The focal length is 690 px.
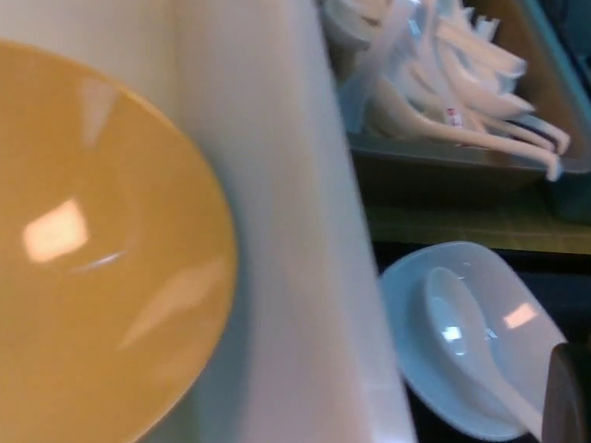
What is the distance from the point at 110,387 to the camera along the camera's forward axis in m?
0.32

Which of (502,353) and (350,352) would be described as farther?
(502,353)

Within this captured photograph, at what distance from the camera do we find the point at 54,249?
1.239 feet

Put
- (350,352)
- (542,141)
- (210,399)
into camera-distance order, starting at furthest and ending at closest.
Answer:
(542,141) → (210,399) → (350,352)

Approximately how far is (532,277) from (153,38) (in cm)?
34.0

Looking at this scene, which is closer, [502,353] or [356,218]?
[356,218]

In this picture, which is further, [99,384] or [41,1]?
[41,1]

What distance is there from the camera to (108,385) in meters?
0.32

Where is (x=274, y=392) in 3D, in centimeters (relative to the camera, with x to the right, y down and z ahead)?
(-0.9, 7.1, 28.9)

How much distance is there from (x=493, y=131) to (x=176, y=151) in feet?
0.83

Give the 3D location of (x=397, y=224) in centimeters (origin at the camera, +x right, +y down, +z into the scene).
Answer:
(7.4, 0.3, 50.2)

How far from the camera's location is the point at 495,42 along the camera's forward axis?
23.89 inches

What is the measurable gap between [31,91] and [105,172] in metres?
0.05

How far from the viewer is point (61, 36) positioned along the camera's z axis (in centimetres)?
50.5

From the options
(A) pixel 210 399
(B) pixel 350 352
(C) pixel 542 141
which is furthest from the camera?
(C) pixel 542 141

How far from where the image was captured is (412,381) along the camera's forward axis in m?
0.41

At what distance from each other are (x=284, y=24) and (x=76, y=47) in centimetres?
21.1

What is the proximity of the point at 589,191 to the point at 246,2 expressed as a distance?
308mm

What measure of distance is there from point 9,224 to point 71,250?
3.6cm

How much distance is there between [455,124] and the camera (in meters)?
0.48

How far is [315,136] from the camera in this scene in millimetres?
307

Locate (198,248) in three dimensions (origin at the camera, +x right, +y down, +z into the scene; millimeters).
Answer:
(-45, 13, 332)

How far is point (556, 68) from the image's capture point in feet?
1.79
